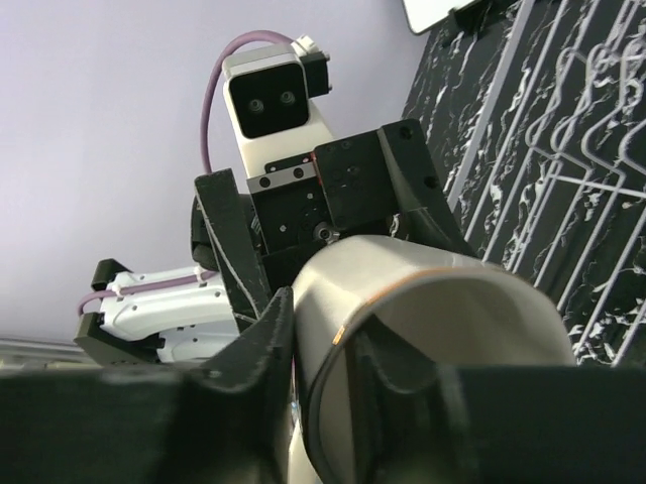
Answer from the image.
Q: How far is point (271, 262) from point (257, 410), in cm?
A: About 15.9 centimeters apart.
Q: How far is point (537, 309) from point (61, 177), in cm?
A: About 74.1 centimeters apart.
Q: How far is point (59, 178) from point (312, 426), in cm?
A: About 71.2 centimeters apart.
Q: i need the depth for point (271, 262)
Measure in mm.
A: The camera is 221 millimeters from point (271, 262).
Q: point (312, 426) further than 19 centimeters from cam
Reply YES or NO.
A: NO
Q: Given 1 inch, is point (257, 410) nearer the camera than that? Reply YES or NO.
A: NO
